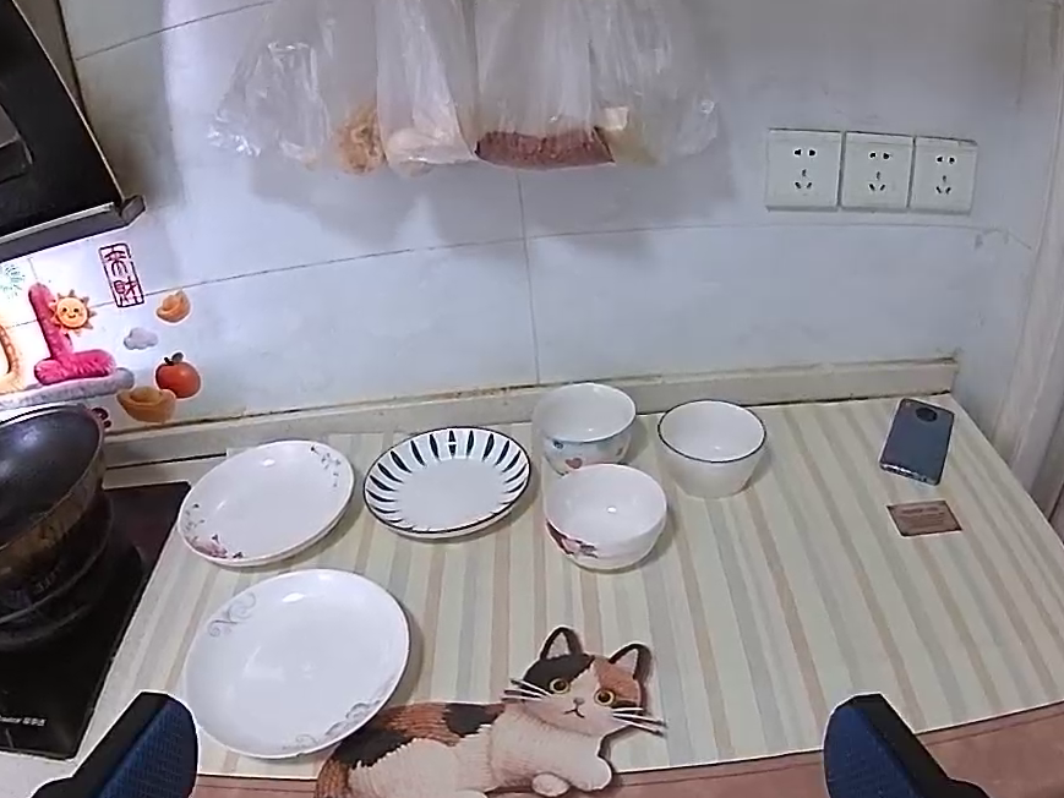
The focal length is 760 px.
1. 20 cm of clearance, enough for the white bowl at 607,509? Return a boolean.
true
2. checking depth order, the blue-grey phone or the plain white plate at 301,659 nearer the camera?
plain white plate
